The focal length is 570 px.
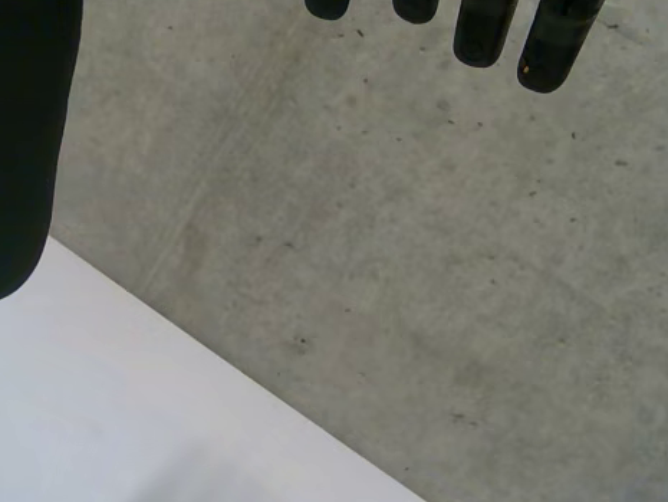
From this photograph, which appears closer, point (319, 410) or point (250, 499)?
point (250, 499)

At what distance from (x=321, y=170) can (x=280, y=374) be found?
258mm

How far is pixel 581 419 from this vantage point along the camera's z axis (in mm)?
663

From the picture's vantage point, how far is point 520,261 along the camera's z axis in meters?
0.65

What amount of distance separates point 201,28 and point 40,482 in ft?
1.73

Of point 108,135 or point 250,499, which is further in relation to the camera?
point 108,135

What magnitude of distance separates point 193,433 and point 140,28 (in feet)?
1.62

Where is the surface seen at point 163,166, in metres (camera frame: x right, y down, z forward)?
(-0.218, -0.108, 0.708)

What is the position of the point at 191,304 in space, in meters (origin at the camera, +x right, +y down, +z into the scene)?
(-0.182, 0.068, 0.722)

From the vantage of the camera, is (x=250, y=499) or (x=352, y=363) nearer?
(x=250, y=499)

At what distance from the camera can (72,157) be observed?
729mm

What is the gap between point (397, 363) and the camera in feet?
2.26

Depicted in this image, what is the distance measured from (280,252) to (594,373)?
1.257ft

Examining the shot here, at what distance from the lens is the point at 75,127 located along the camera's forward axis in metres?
0.72

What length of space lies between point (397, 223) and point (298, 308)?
0.523ft

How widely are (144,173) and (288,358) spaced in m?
0.30

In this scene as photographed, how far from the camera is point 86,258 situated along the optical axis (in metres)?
0.74

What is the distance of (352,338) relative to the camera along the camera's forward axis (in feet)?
2.27

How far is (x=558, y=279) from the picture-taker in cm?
64.9

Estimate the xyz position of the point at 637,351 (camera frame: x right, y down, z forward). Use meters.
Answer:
(0.334, 0.110, 0.646)

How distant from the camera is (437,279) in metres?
0.67
